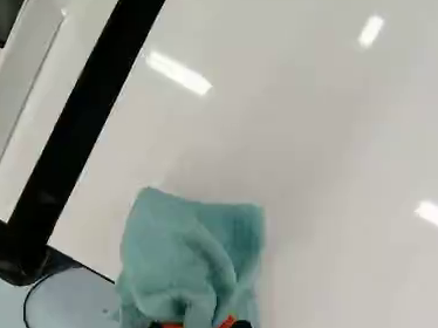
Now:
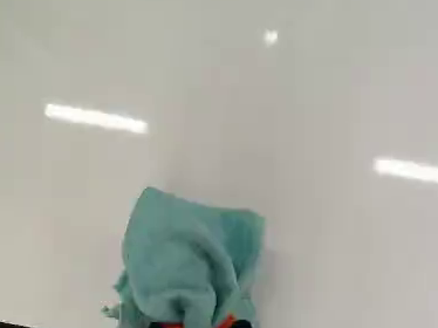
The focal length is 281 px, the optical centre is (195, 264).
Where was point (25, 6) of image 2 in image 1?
out of view
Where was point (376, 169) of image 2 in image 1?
out of view
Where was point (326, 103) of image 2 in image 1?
out of view
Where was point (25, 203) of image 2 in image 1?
[198, 166]
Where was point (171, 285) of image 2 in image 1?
moved
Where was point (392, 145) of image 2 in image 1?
out of view
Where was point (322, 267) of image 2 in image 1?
out of view
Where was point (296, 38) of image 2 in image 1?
out of view
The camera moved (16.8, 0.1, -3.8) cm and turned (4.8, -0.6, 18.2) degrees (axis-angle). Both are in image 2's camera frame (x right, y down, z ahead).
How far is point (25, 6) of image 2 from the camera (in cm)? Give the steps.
Match in image 1: out of view, so can't triangulate
Depth ≈ 31.2 cm
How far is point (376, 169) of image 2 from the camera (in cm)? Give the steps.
Match in image 1: out of view, so can't triangulate
Depth ≈ 27.3 cm
